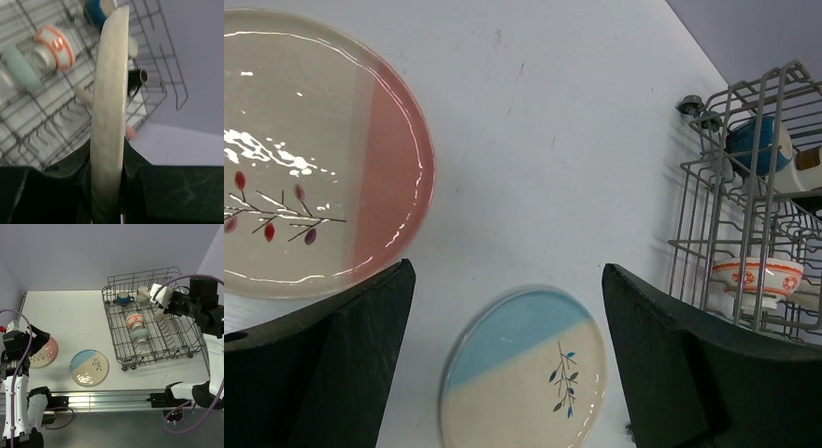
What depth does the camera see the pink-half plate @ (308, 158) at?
10.9 inches
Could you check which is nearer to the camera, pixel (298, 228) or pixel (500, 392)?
Pixel (298, 228)
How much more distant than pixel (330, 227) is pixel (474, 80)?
3.1 inches
